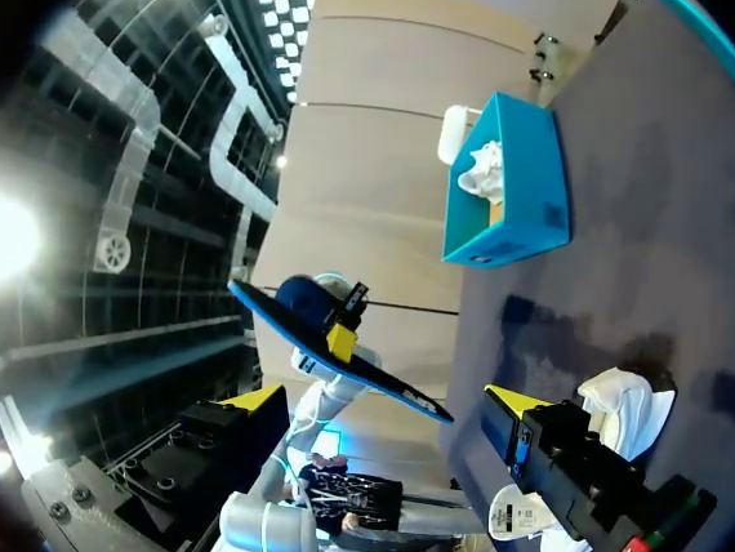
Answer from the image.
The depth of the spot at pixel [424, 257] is 182.6 cm.
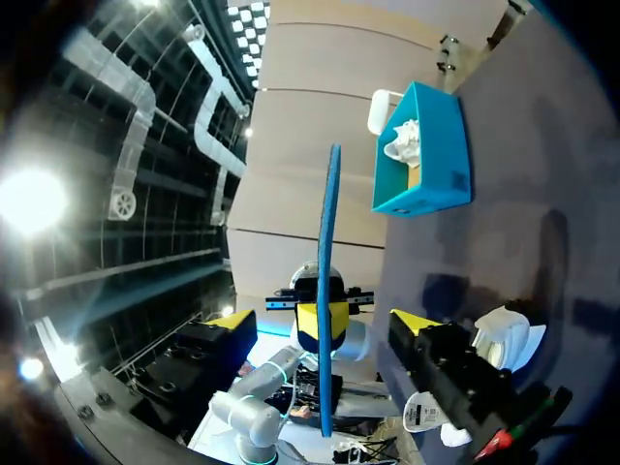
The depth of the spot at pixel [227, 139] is 470.7 cm.
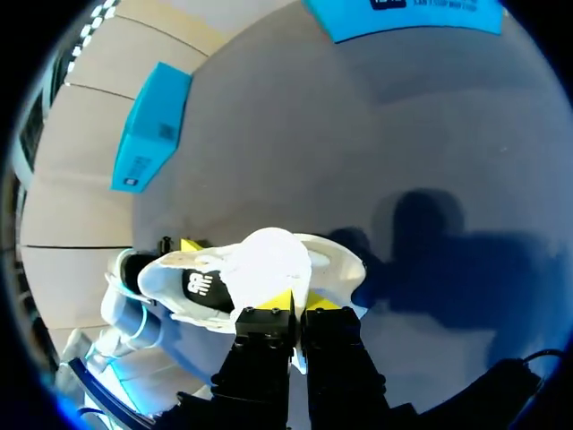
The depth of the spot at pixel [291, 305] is 9.4 cm.
